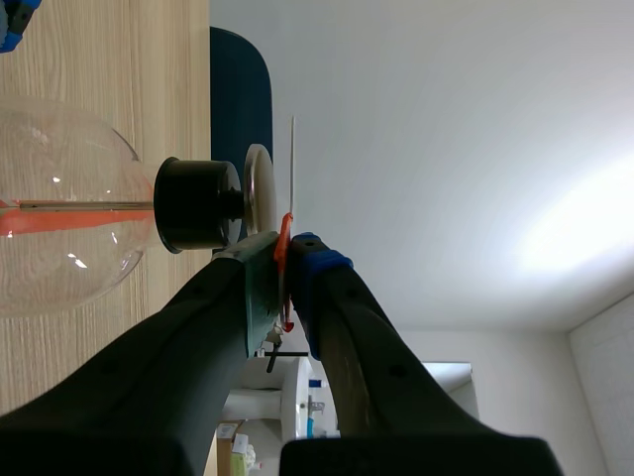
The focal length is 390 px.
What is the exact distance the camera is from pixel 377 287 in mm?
2137

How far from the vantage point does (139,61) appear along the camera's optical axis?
35.1 centimetres

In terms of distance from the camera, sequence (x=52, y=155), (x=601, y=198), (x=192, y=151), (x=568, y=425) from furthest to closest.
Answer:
(x=568, y=425) > (x=601, y=198) > (x=192, y=151) > (x=52, y=155)

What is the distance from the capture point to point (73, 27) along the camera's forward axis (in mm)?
265

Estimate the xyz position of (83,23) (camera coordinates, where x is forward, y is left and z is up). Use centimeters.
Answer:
(27.6, 17.3, 15.4)

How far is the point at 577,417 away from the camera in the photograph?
2.362m

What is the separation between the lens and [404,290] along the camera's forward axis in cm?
216.1

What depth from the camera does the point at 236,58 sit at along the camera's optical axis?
1.835 feet

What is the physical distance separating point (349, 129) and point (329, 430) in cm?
190.4

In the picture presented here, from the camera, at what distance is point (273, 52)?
3.437 feet

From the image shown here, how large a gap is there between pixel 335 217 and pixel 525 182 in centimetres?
73.5

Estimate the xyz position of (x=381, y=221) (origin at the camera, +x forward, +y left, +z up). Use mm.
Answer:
(1635, -249, 60)

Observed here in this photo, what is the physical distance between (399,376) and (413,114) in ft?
4.007

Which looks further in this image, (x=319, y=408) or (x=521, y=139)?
(x=319, y=408)

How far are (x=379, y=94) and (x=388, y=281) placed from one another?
45.63 inches

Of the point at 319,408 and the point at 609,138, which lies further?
the point at 319,408

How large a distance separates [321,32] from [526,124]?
69.6 centimetres

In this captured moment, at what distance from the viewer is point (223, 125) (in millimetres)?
574

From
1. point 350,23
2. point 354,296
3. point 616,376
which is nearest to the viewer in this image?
point 354,296

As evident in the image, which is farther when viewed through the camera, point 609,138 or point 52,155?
point 609,138

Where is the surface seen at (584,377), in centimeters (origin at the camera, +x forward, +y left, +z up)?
(241.2, -165.8, -89.4)

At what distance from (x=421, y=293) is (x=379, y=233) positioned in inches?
25.64

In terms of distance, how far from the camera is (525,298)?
7.201 feet
